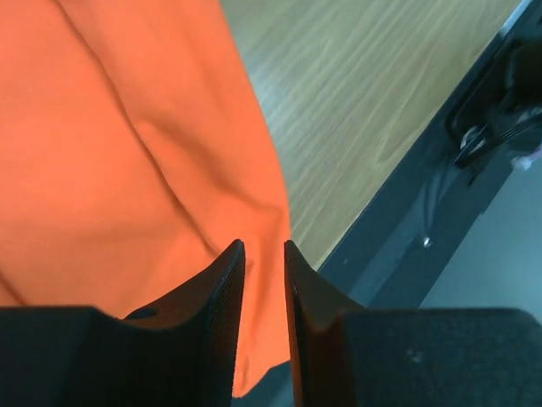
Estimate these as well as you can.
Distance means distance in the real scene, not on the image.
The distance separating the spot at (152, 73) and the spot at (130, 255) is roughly 98 millimetres.
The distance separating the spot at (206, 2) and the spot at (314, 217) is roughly 148 millimetres.
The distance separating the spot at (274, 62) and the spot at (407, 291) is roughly 230 millimetres.
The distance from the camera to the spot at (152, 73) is 175 millimetres.
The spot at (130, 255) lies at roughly 194 millimetres from the camera.
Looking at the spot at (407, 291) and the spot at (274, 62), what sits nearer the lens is the spot at (274, 62).
